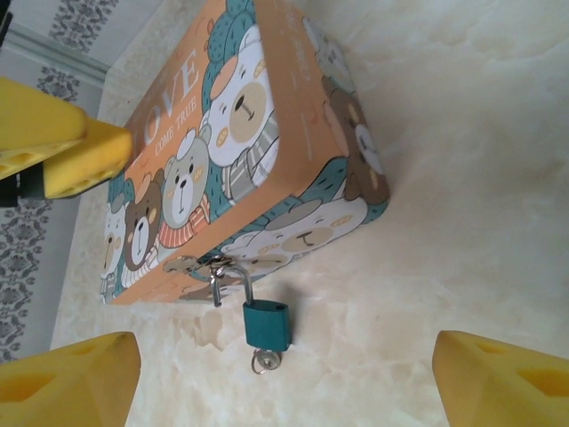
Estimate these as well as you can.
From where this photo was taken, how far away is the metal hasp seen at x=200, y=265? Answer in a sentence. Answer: The metal hasp seen at x=200, y=265 appears at a camera distance of 170 millimeters.
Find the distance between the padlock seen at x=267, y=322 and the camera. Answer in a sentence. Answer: Along the camera's viewing axis, the padlock seen at x=267, y=322 is 181 millimeters out.
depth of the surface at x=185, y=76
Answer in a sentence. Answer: The estimated depth of the surface at x=185, y=76 from the camera is 186 millimeters.
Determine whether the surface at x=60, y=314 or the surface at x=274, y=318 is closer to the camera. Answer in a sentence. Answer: Of the surface at x=60, y=314 and the surface at x=274, y=318, the lower depth value goes to the surface at x=274, y=318.
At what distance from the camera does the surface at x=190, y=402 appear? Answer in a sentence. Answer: Measured from the camera, the surface at x=190, y=402 is 252 millimeters away.
